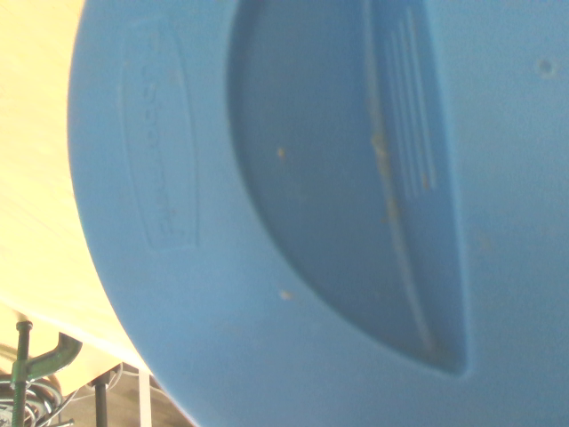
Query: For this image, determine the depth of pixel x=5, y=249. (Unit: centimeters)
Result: 37.3 cm
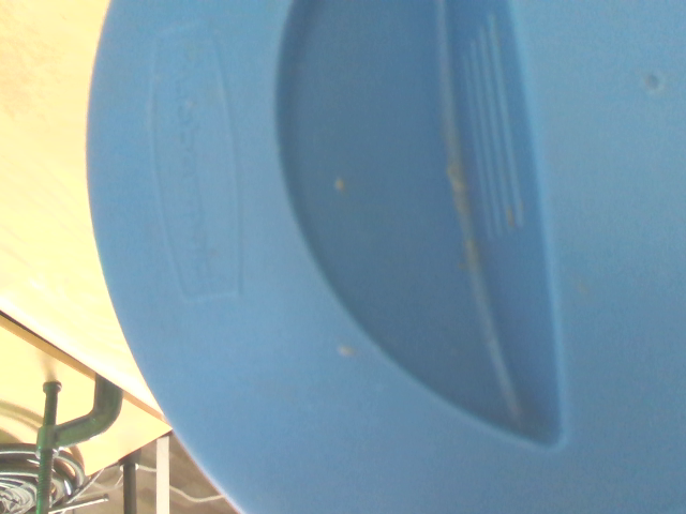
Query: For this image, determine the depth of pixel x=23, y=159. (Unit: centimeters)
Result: 33.6 cm
